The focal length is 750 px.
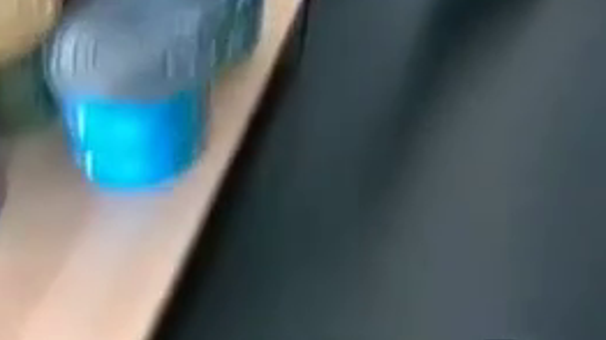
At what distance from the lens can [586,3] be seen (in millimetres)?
576

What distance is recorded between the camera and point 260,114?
0.490 metres

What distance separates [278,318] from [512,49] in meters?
0.256

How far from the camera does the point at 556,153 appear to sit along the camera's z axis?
19.29 inches

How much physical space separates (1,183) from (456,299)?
25.0 cm

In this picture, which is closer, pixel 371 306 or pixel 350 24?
pixel 371 306

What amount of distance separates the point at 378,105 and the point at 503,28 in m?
0.113

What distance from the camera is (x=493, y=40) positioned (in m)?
0.547

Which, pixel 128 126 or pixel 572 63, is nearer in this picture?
pixel 128 126

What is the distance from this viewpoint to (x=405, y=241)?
1.446ft

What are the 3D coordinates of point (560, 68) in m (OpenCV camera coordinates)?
(0.161, -0.063, 0.535)

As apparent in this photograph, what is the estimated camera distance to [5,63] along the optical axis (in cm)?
36.4

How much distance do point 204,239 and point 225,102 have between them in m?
0.079

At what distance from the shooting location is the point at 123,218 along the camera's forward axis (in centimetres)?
38.0

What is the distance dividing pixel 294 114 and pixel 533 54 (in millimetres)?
166

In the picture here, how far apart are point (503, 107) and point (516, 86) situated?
0.021 m

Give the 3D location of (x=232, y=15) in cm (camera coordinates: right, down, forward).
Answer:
(-4.1, -8.5, 42.5)

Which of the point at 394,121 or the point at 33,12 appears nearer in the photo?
the point at 33,12

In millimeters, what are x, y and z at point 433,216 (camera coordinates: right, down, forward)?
(72, 28, 454)

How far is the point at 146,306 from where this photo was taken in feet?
1.154

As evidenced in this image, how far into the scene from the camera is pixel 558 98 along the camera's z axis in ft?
1.701
